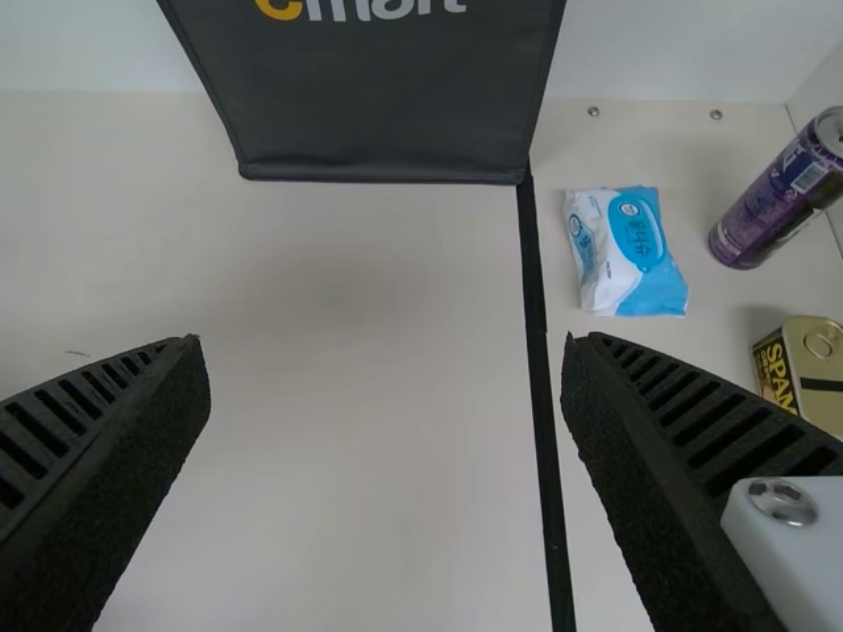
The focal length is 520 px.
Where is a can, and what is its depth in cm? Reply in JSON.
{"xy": [800, 184], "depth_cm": 39.9}
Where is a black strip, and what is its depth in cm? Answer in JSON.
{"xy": [528, 224], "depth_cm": 51.8}
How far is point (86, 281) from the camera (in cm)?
48.2
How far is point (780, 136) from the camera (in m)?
0.579
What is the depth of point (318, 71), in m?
0.420
